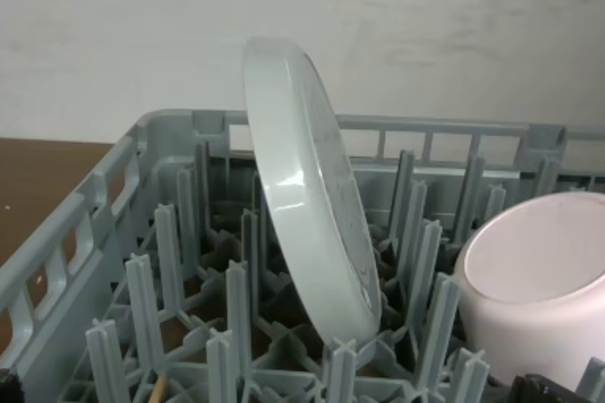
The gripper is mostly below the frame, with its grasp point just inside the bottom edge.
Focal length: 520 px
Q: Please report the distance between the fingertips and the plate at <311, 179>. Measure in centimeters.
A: 10.2 centimeters.
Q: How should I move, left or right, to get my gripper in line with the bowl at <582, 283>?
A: Right.
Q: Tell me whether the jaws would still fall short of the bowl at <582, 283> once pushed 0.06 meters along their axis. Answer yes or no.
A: Yes.
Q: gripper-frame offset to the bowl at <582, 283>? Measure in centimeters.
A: 13.5 centimeters right / 4.8 centimeters down / 11.6 centimeters forward.
